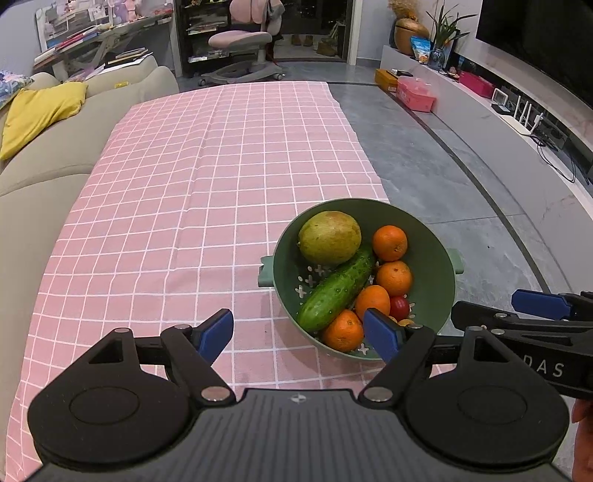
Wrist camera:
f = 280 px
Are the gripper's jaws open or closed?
The gripper's jaws are open.

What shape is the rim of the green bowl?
The rim of the green bowl is round.

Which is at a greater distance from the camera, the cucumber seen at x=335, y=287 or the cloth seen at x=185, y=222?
the cloth

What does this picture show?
A black gripper with blue-tipped fingers is over a table with a pink checked cloth and a green bowl of produce, in a room with a sofa, a desk chair and a TV.

